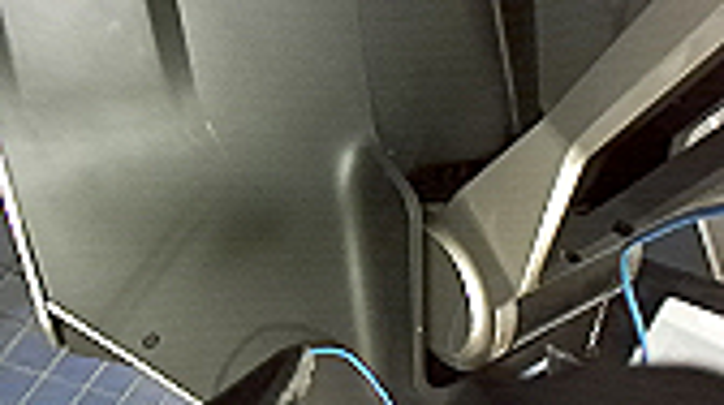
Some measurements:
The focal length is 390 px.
From the lens, the point at (708, 333) is about 78.3 cm away.
The point at (402, 32) has a depth from the camera of 33.2 cm.
The camera sees the point at (234, 62) at a depth of 23.8 cm.
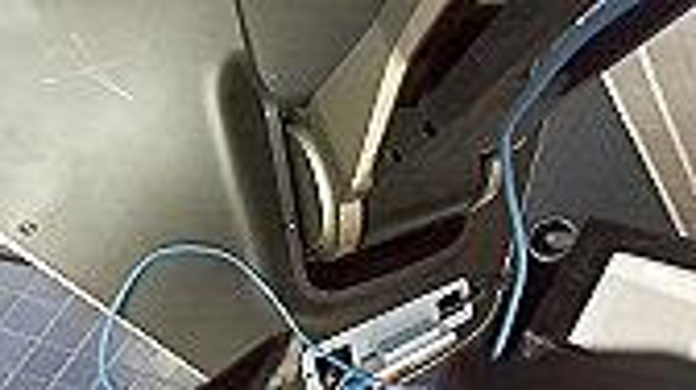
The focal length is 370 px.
From the lens, the point at (582, 309) is about 83.1 cm away.
The point at (205, 255) has a depth from the camera of 30.1 cm.
The camera sees the point at (31, 209) at a depth of 25.0 cm.
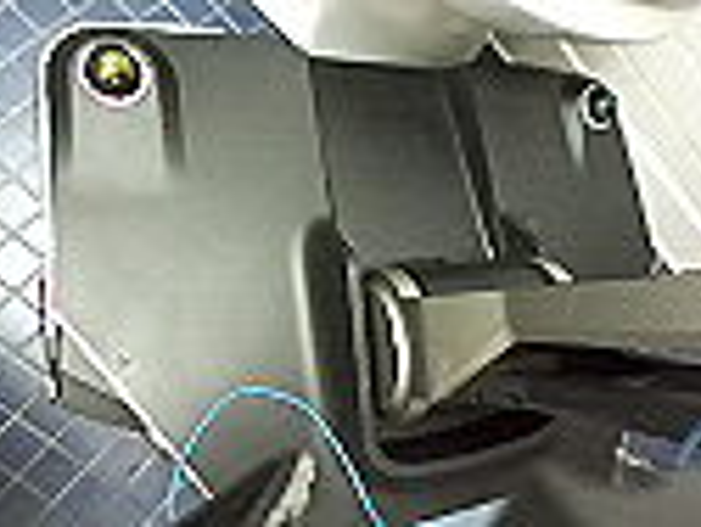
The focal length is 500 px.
From the lens, the point at (305, 75) is about 48.8 cm away.
The point at (462, 417) has a depth from the camera of 49.4 cm.
The camera sees the point at (563, 58) at a depth of 88.2 cm.
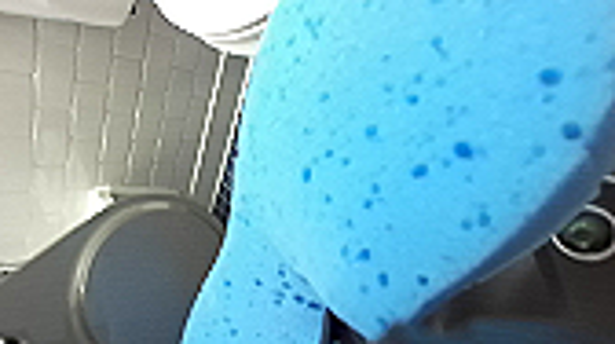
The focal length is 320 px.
From the lens, the point at (129, 111) is about 93.6 cm away.
The point at (203, 140) has a depth from the camera of 115.3 cm.
The camera sees the point at (64, 181) at a depth of 90.6 cm.
